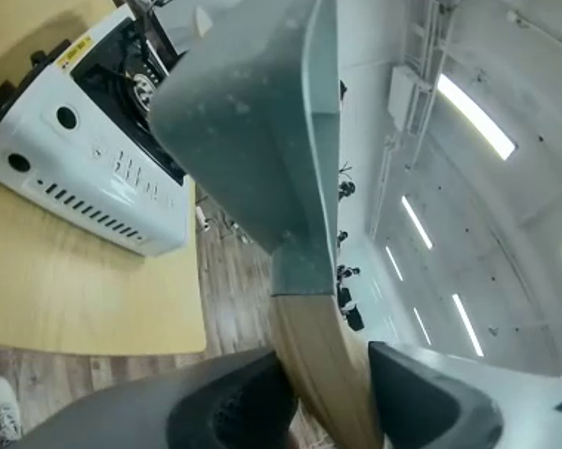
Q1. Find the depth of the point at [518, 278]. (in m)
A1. 1.890 m

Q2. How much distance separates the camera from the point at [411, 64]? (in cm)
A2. 254.3 cm

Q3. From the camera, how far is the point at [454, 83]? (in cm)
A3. 164.5 cm

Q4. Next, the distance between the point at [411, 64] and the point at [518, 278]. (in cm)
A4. 344.3 cm

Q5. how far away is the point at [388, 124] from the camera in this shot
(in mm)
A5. 3738 mm

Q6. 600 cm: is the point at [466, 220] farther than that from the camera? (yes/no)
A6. no

